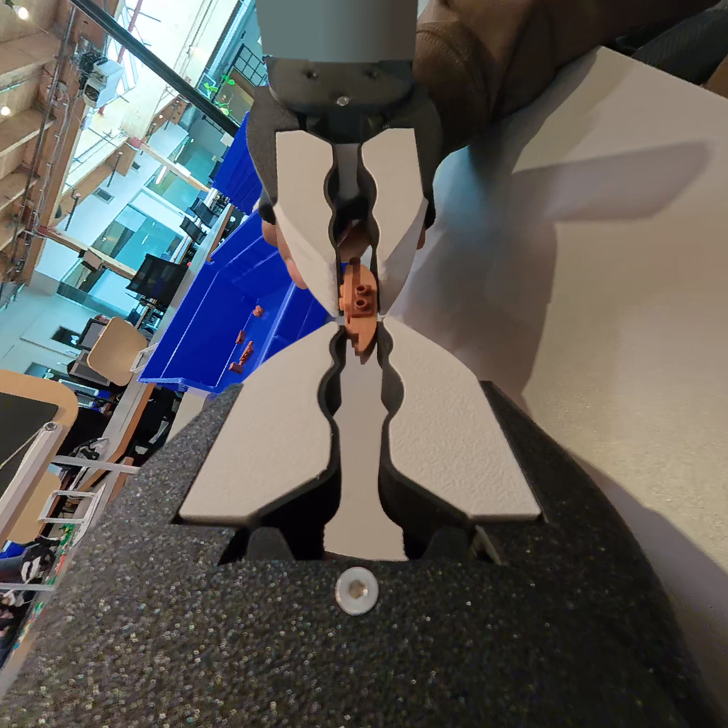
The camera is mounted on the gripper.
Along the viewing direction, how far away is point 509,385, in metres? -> I'd say 0.181m.
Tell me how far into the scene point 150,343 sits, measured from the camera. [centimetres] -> 231.0cm from the camera.
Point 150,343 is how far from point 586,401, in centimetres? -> Just about 263.2cm.
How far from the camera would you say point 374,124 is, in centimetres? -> About 16.7cm.
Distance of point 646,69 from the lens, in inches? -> Estimated at 7.9in.
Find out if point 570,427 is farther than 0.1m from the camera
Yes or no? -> Yes.
